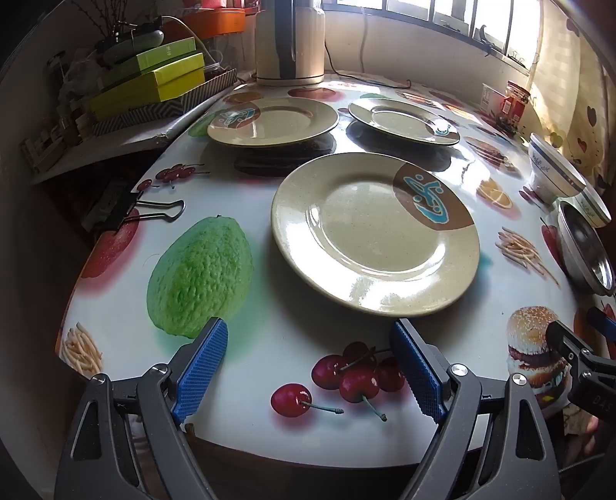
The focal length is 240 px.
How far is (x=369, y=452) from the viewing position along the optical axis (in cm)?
8.2

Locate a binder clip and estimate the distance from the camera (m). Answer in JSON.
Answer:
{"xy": [131, 210], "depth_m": 0.177}

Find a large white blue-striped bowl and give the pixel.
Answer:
(554, 169)

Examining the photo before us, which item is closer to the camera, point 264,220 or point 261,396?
point 261,396

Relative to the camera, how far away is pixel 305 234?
5.68 inches

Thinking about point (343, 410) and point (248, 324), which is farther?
point (248, 324)

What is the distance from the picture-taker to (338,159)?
18.7cm

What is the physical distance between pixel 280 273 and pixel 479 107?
76.9 cm

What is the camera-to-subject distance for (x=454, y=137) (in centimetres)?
22.0

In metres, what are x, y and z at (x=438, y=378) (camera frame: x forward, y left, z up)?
(0.065, -0.046, -0.042)

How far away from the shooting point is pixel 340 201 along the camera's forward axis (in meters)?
0.169

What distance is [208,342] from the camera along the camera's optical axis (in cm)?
9.1

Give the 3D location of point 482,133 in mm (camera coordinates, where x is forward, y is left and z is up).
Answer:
(304, -331, 235)

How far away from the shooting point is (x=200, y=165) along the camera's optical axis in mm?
210

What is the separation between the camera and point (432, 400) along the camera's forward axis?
61mm

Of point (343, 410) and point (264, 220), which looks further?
point (264, 220)

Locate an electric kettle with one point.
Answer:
(289,39)

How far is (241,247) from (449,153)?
0.264 m

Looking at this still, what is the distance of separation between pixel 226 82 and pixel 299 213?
468 millimetres

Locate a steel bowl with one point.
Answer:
(585, 248)

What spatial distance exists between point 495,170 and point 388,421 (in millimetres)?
319
